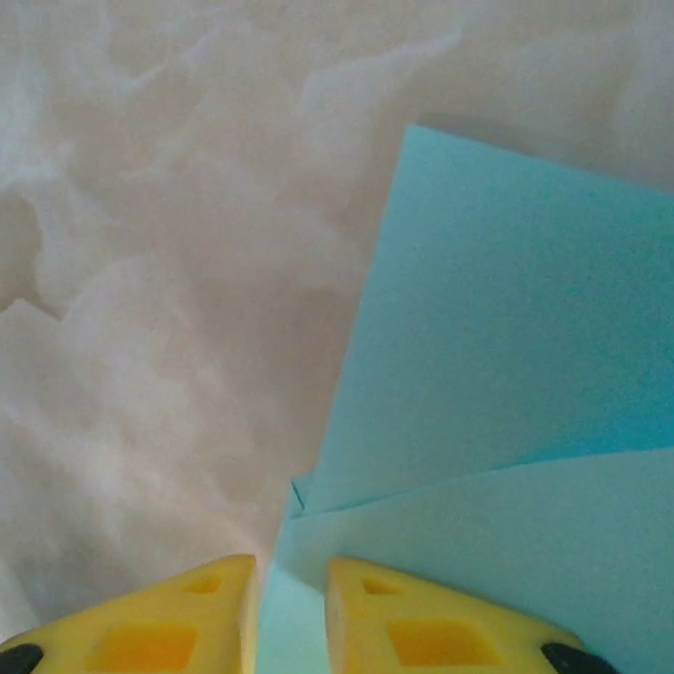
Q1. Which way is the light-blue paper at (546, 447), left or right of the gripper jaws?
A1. The side of the gripper that the light-blue paper at (546, 447) is on is the right.

